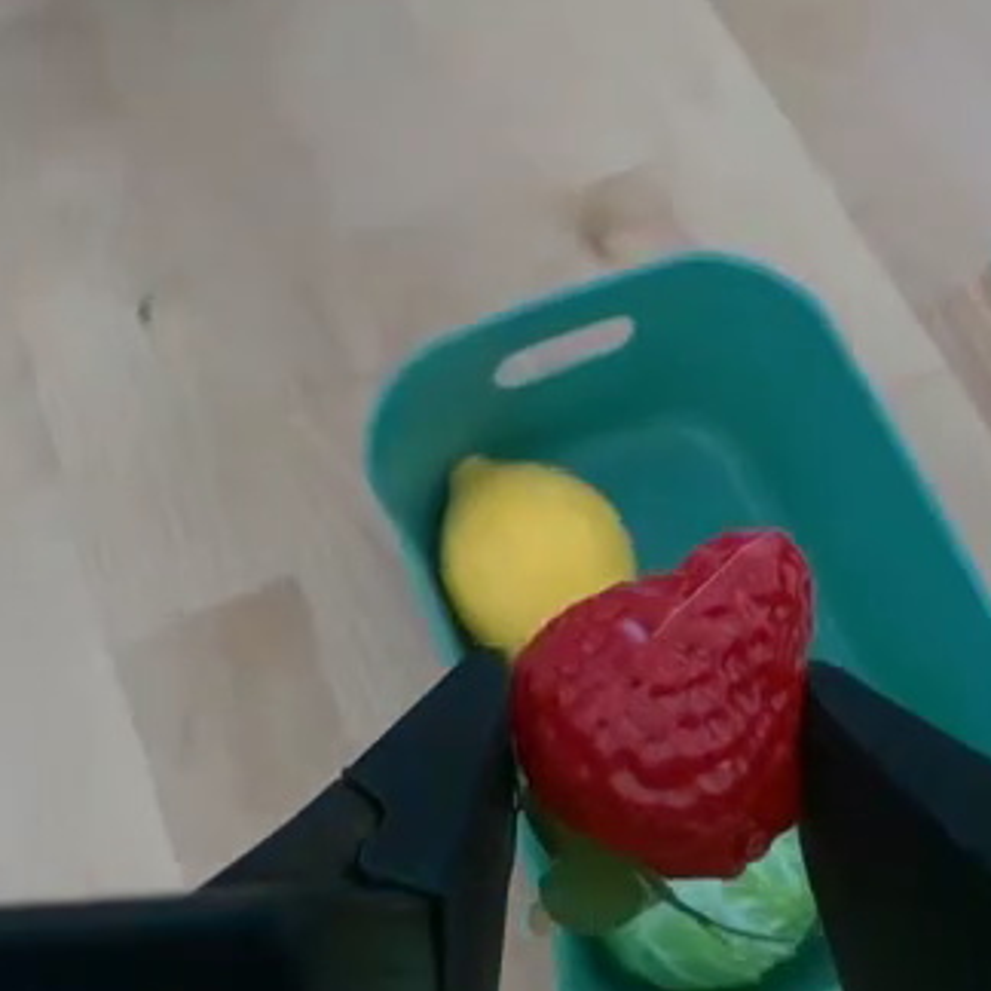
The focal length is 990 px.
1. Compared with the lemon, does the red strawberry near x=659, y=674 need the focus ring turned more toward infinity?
no
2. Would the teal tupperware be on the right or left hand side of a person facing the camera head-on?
left
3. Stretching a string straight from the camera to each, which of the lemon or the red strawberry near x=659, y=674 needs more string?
the lemon
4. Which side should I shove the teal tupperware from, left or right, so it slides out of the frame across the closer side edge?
left
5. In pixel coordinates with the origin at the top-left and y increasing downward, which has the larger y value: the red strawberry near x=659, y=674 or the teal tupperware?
the red strawberry
